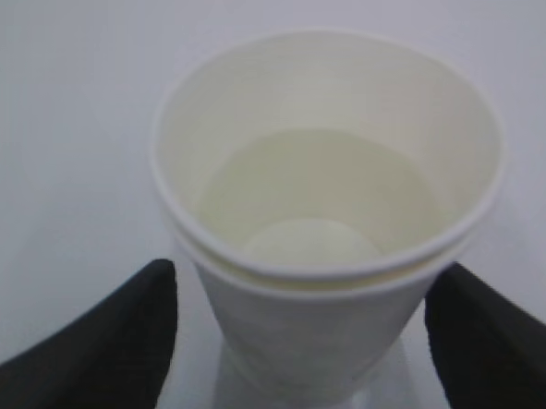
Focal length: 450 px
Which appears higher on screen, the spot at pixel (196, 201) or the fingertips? the spot at pixel (196, 201)
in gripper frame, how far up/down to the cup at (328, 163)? 1.0in up
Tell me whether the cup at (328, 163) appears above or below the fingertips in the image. above
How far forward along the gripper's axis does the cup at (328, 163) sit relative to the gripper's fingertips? 1.1in
